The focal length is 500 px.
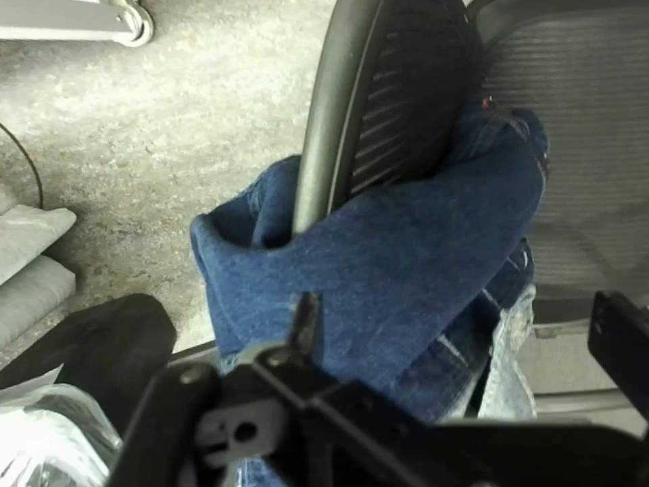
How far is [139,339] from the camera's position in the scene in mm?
1249

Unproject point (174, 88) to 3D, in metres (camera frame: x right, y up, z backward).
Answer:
(-0.346, 0.360, -1.178)

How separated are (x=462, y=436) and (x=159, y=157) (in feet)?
4.109

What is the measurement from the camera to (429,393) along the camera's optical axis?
12.58 inches

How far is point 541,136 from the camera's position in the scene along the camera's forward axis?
25.03 inches

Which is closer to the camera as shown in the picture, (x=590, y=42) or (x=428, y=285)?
(x=428, y=285)

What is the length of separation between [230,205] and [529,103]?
1.788 feet

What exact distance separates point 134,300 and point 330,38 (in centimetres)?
125.6

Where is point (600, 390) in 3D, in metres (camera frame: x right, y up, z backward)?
(0.375, -0.200, -0.649)

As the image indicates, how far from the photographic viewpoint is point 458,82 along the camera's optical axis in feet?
1.451

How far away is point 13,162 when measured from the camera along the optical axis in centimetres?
126.7

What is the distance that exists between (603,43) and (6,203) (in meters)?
1.361

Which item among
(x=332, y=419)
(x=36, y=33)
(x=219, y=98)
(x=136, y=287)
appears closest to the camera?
(x=332, y=419)

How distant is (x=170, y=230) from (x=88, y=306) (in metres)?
0.338

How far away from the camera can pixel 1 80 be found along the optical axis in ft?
3.928

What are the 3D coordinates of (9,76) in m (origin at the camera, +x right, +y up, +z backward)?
(-0.720, 0.384, -1.192)

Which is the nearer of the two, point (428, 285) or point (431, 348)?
point (428, 285)

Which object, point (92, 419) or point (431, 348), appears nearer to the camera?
point (431, 348)

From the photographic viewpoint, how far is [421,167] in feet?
1.244

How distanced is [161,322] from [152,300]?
67 mm

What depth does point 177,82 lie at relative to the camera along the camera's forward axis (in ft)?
3.847

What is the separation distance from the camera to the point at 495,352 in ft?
1.178

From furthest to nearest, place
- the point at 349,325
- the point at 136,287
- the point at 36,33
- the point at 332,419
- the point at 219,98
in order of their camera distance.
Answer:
the point at 136,287
the point at 219,98
the point at 36,33
the point at 349,325
the point at 332,419
